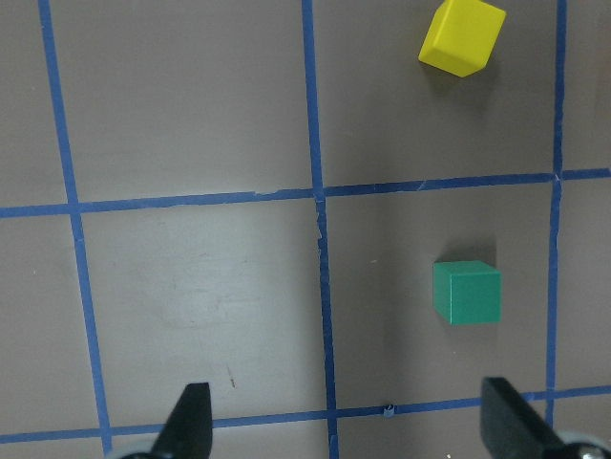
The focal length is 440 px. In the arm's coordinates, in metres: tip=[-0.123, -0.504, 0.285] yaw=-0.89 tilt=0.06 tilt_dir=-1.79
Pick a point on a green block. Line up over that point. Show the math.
Green block: at (468, 286)
Spot straight below the gripper: (309, 244)
Offset right in the image ≈ 0.146 m
Offset up in the image ≈ -0.033 m
Image right, in the arm's axes = (cos(yaw), sin(yaw)) = (cos(-0.89), sin(-0.89)) = (0.629, -0.777)
Image up, in the arm's axes = (-sin(yaw), cos(yaw)) = (0.777, 0.629)
Move = offset right × image right + offset up × image up = 0.146 × (0.629, -0.777) + (-0.033) × (0.777, 0.629) = (0.066, -0.134) m
New position = tip + move = (-0.123, -0.504) + (0.066, -0.134) = (-0.057, -0.638) m
Distance to move = √(0.066² + (-0.134)²) = 0.149 m
Already lined up (within 0.02 m)? 0.149 ≥ 0.02, so no
